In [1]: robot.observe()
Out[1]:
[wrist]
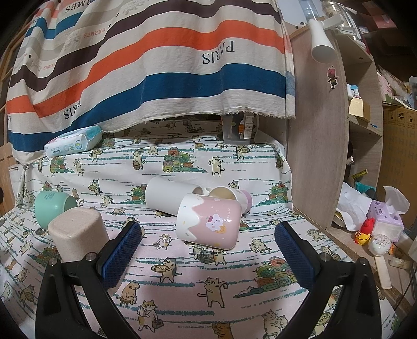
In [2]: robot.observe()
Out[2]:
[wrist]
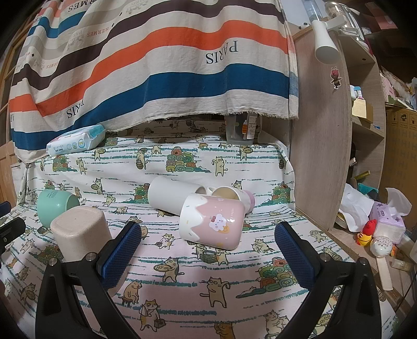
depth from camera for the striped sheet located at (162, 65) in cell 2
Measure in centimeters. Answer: 29.6 centimeters
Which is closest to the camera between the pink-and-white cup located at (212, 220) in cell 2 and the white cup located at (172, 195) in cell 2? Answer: the pink-and-white cup
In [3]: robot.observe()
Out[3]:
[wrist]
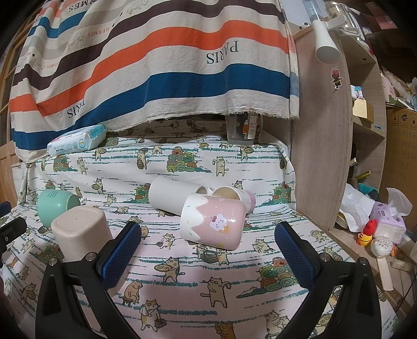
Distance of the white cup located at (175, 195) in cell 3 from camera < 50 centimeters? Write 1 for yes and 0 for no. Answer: 1
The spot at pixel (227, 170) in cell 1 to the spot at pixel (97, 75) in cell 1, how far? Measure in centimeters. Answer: 49.1 centimeters
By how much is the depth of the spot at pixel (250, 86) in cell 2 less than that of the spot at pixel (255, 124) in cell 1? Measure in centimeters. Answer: 11.4 centimeters
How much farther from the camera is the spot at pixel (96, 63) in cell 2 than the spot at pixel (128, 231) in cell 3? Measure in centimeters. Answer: 23.4 centimeters
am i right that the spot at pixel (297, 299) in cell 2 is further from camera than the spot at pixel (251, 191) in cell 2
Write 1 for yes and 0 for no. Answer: 0
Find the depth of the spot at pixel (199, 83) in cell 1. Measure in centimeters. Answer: 36.5 centimeters
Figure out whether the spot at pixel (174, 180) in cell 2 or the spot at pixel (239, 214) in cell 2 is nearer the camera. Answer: the spot at pixel (239, 214) in cell 2
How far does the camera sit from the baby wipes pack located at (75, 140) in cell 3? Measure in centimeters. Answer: 33.1 centimeters
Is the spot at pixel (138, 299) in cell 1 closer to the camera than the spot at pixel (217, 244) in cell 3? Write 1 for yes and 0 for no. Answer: 1
